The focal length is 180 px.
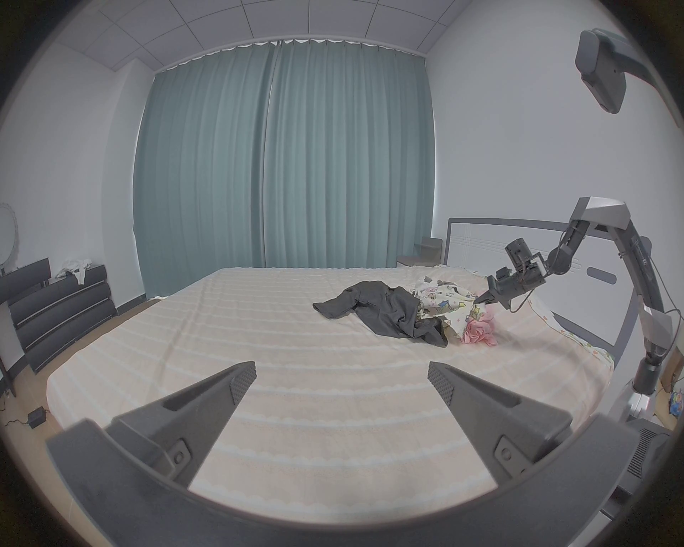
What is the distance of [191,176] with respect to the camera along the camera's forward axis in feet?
4.420

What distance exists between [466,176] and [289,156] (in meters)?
1.511

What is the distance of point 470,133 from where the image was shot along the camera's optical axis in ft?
3.410

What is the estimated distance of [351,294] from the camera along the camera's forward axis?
2.406 feet

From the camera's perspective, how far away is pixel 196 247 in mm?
1548

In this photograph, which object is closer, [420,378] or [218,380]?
[218,380]

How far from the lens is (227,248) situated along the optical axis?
1583 mm

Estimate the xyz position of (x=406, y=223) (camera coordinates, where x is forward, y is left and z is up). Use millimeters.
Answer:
(1797, -670, 516)

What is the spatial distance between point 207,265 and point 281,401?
1811 millimetres

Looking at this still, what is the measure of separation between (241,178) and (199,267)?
3.262 feet

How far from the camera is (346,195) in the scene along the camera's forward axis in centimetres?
159.3

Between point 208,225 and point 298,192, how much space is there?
937 millimetres

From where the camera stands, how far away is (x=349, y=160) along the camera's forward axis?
5.002 feet

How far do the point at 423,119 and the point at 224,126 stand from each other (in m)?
1.981

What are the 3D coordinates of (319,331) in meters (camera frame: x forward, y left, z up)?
(0.595, 0.074, -0.192)

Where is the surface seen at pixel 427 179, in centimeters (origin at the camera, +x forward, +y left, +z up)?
(165.3, -88.2, 96.1)

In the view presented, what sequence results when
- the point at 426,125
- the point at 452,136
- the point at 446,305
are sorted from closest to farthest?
the point at 446,305, the point at 452,136, the point at 426,125

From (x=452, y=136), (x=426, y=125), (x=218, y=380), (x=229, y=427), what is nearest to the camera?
(x=218, y=380)

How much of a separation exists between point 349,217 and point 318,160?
59.4 cm

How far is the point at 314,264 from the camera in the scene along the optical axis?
1725 millimetres

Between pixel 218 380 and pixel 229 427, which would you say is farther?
pixel 229 427

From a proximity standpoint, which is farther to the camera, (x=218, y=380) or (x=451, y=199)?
(x=451, y=199)

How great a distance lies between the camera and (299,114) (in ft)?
4.401
